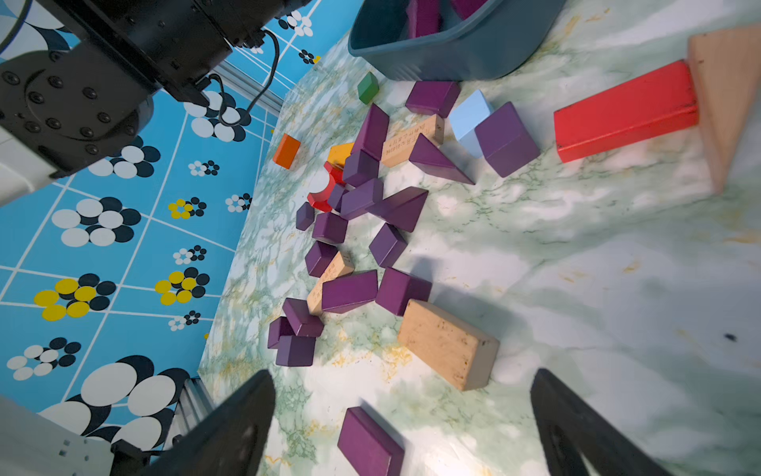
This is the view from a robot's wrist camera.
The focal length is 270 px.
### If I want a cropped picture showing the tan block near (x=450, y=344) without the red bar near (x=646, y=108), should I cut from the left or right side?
right

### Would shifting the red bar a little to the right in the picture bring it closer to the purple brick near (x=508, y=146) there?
no

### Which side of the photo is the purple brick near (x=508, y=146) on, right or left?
right

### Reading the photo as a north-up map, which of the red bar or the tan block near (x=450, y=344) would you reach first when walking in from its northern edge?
the red bar

